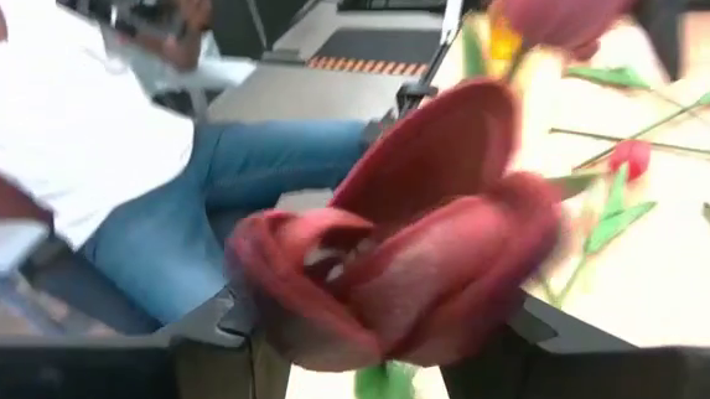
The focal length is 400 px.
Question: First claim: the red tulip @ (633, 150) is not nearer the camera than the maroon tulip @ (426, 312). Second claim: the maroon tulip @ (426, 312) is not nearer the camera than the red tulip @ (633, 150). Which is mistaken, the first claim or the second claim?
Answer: The second claim

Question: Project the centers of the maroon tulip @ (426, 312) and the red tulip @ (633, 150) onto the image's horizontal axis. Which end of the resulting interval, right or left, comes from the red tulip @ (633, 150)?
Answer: Right

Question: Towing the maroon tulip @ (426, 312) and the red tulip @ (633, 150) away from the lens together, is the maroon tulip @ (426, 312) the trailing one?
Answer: Yes

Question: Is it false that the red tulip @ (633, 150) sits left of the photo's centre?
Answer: Yes

